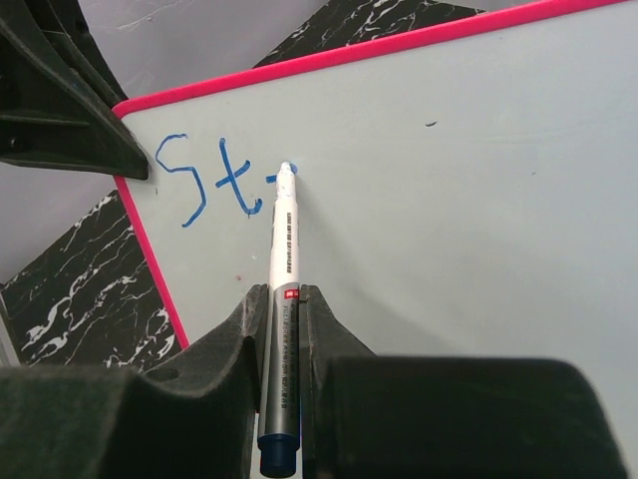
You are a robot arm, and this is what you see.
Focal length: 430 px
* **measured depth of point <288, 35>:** 724 millimetres
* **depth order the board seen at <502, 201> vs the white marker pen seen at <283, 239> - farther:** the board
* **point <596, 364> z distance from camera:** 191 millimetres
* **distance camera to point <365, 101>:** 175 millimetres
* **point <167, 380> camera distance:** 69 millimetres
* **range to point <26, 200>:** 578 millimetres
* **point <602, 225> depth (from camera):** 168 millimetres
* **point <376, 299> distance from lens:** 209 millimetres
